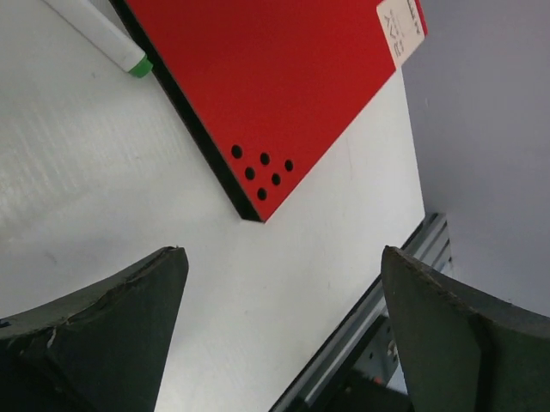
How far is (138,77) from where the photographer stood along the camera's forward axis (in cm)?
18.2

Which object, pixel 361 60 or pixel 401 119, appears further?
pixel 401 119

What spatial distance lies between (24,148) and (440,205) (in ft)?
1.677

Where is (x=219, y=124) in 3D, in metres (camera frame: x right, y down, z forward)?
(-0.029, -0.043, 0.200)

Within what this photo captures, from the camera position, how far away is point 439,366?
91 millimetres

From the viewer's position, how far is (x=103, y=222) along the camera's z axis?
0.562 ft

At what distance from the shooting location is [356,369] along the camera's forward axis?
328 mm

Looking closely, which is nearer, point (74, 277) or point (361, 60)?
point (74, 277)

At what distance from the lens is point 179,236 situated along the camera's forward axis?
201mm

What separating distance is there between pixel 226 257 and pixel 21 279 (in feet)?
0.346

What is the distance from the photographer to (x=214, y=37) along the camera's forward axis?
0.202 metres

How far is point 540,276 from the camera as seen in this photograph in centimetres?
49.2

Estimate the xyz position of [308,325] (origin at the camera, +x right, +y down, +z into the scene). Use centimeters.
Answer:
(2.6, 9.3, 28.8)

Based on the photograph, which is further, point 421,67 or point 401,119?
point 421,67

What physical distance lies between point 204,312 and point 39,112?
0.129 meters

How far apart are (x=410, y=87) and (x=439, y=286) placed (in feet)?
1.457

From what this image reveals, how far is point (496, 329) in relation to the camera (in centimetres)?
6.8
